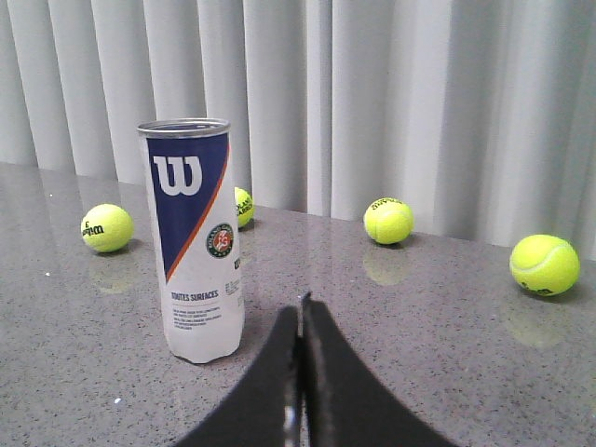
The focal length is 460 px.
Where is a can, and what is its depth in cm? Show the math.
Pixel: (184, 153)
Edges: (154, 244), (236, 236)
Size in pixels = √((236 − 154)² + (244 − 236)²) = 82 px
Actual size ≈ 6.6 cm
Depth = focal length × actual size / size in pixels = 460 × 6.6 / 82 = 37.0 cm
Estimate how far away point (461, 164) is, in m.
0.663
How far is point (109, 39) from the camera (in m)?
0.894
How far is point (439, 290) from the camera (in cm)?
52.9
